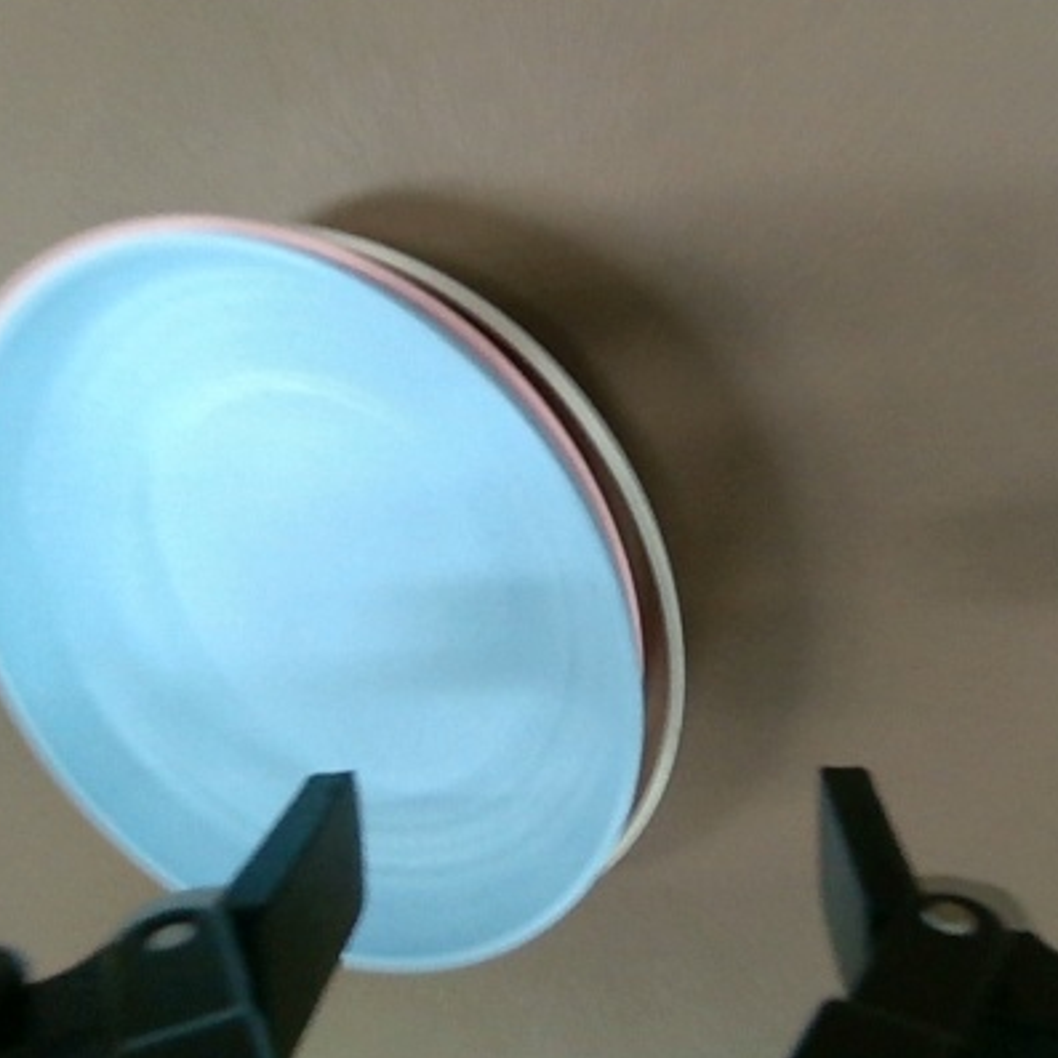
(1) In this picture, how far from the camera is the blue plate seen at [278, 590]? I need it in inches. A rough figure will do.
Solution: 11
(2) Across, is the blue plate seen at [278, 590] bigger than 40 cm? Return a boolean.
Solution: False
